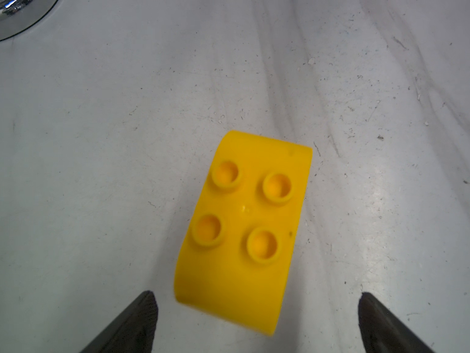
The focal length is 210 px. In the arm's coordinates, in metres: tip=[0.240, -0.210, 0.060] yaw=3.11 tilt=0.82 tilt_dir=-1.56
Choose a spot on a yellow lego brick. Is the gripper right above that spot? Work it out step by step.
Yellow lego brick: at (238, 246)
Spot straight below the gripper: (263, 291)
Error right in the image ≈ -0.005 m
Error up in the image ≈ 0.020 m
Image right, in the arm's axes = (cos(yaw), sin(yaw)) = (cos(3.11), sin(3.11)) = (-1.000, 0.032)
Image up, in the arm's axes = (-sin(yaw), cos(yaw)) = (-0.032, -1.000)
Move = error right * image right + error up * image up = -0.005 * (-1.000, 0.032) + 0.020 * (-0.032, -1.000) = (0.004, -0.020) m
New position = tip + move = (0.240, -0.210) + (0.004, -0.020) = (0.244, -0.230) m
Distance to move = sqrt(0.004^2 + (-0.020)^2) = 0.02040 m
Lined up (within 0.02 m)? 0.02040 >= 0.02, so no
